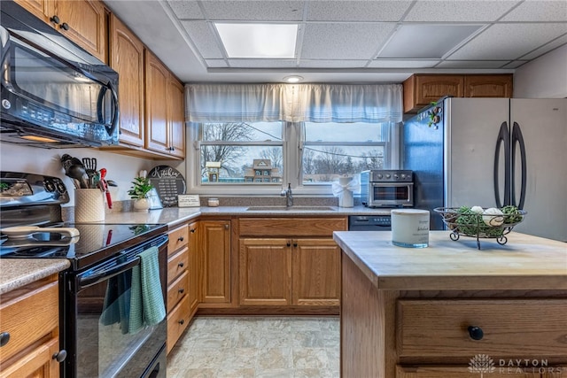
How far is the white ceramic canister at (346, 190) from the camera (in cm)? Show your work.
Endpoints: (344, 176), (346, 208)
Actual size: about 31.1 cm
Apparent size = sqrt((346 - 344)^2 + (208 - 176)^2) = 32 px
Focal length: about 300 px
Distance from the camera = focal length * actual size / apparent size = 300 * 31.1 / 32 = 291.6 cm
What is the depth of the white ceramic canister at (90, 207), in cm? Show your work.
Endpoints: (90, 188), (90, 223)
Actual size: about 20.5 cm
Apparent size = 223 - 188 = 35 px
Distance from the camera = focal length * actual size / apparent size = 300 * 20.5 / 35 = 175.7 cm
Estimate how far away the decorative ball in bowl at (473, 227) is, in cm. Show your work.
Endpoints: (434, 211), (523, 210)
Actual size: about 29.3 cm
Apparent size = sqrt((523 - 434)^2 + (211 - 210)^2) = 89 px
Distance from the camera = focal length * actual size / apparent size = 300 * 29.3 / 89 = 98.8 cm
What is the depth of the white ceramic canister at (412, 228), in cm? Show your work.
Endpoints: (391, 227), (429, 227)
Actual size: about 12.9 cm
Apparent size = 429 - 391 = 38 px
Distance from the camera = focal length * actual size / apparent size = 300 * 12.9 / 38 = 101.8 cm
